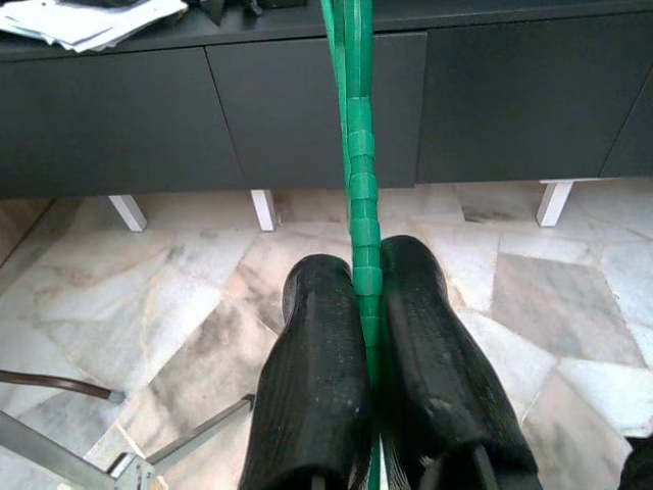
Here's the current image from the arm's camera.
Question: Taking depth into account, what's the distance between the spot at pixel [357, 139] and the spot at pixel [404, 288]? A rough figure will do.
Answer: Close to 34 mm.

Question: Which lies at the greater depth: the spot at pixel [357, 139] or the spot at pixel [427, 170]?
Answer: That's the spot at pixel [427, 170].

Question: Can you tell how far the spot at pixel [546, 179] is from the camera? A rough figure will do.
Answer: The spot at pixel [546, 179] sits about 859 mm away.

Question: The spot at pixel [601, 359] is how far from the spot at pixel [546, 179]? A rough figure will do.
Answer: That's roughly 377 mm.

